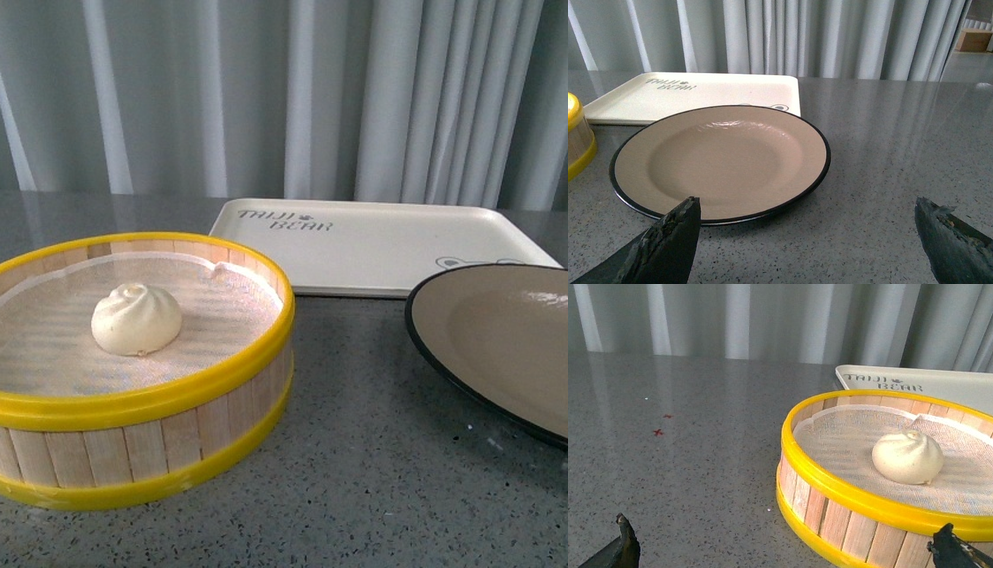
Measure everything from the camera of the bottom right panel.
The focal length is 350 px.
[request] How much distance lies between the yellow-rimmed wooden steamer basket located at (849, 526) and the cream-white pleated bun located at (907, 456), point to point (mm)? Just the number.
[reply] 97
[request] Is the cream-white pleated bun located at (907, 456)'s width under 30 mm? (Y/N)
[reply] N
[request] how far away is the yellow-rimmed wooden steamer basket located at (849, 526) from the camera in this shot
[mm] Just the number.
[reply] 237
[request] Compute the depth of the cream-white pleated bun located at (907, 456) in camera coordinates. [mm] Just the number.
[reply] 291
